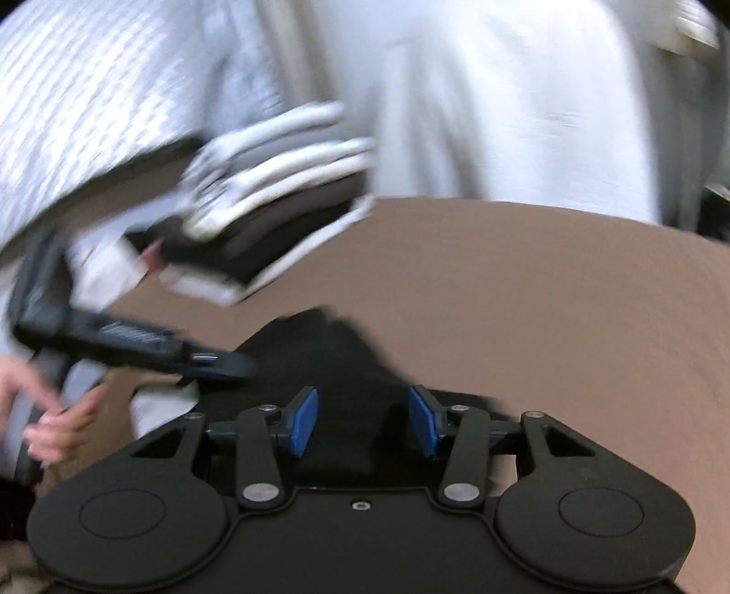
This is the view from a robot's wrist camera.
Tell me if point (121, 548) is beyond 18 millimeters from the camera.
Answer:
Yep.
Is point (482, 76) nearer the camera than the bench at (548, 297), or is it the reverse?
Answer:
bench at (548, 297)
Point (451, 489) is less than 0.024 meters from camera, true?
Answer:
Nope.
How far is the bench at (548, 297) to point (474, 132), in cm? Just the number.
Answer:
57.6
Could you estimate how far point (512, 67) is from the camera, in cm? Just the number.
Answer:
59.5
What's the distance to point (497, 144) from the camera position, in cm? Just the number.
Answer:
69.5
